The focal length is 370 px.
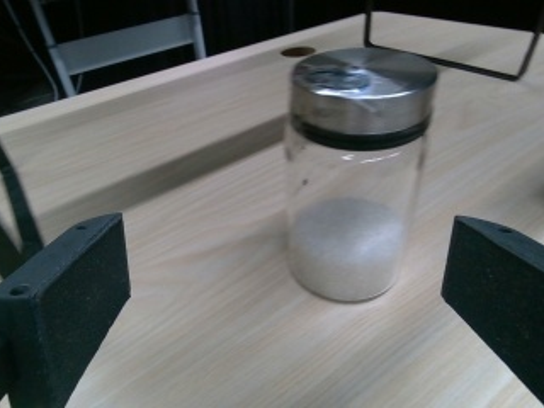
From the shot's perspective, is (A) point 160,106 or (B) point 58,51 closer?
(A) point 160,106

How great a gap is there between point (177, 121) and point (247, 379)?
278 millimetres

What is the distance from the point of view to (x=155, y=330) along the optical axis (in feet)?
0.657

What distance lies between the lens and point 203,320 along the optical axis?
0.206 metres

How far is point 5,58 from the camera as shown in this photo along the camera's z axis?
1.710m

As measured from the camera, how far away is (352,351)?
190 mm

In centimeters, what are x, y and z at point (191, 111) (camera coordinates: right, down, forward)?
(-8.8, -10.1, 39.7)

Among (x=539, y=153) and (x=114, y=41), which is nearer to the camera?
(x=539, y=153)

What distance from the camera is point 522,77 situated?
1.547 feet

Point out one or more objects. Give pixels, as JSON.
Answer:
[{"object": "metal lid", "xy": [366, 82]}, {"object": "glass jar", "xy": [357, 181]}]

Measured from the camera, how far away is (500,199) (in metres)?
0.278

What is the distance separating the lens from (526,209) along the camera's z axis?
0.874 feet

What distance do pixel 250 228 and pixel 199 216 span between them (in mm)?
40

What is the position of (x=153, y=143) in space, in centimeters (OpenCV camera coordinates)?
(-11.4, -5.8, 34.8)

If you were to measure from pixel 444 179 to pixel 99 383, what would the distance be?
27.8cm

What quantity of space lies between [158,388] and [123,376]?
20mm

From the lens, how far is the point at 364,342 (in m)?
0.193

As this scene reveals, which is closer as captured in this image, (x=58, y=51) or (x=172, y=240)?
(x=172, y=240)
